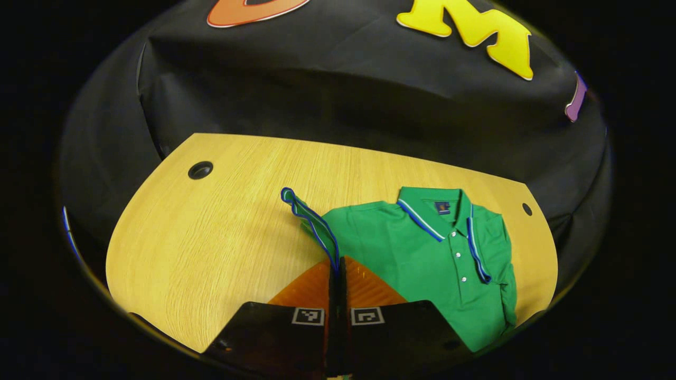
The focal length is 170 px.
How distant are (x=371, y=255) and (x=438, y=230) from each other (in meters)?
0.108

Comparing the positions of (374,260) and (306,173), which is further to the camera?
(306,173)

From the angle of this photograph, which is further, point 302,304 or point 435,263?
point 435,263

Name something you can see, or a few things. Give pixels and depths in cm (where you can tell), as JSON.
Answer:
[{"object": "green polo shirt", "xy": [422, 253], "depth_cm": 18.1}, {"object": "wooden table", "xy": [211, 243]}]

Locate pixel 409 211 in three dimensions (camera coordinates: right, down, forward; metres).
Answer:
(0.103, 0.033, 0.223)

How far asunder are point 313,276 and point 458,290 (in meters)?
0.199

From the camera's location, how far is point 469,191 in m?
0.321

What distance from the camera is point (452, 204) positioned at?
24.7 cm

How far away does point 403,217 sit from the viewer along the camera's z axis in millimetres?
221

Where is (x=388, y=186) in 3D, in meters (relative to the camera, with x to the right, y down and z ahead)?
(0.090, -0.011, 0.281)

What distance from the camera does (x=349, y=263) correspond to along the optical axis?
0.405 feet

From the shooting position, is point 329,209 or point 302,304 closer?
point 302,304

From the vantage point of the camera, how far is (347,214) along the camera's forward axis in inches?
8.40

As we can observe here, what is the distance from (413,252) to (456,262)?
75 mm

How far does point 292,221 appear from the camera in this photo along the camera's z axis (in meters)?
0.215

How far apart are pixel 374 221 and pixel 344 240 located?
0.164 feet

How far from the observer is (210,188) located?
0.227 m

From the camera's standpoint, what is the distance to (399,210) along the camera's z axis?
22.7 cm
